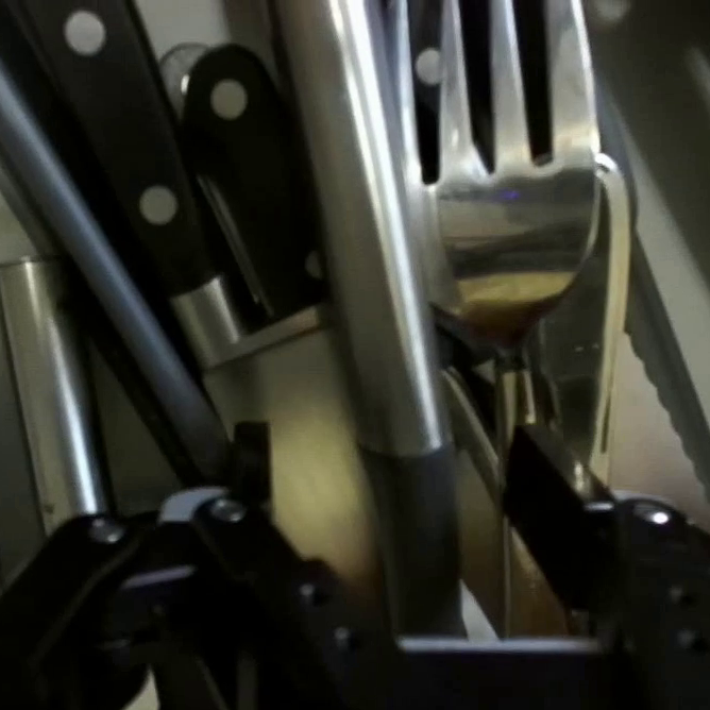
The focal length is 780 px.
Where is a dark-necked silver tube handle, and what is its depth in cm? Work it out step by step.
Location: (368, 246)
Edge pixels: (338, 322), (427, 305)
Span in pixels = √((427 - 338)² + (322 - 305)²) = 91 px
True span ≈ 1.7 cm
Depth = focal length · true span / span in pixels = 780 · 1.7 / 91 = 14.6 cm
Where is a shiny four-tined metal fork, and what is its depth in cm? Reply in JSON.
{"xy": [510, 230], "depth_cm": 15.5}
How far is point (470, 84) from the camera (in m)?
0.155
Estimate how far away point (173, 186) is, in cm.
15.5
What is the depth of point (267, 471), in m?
0.140
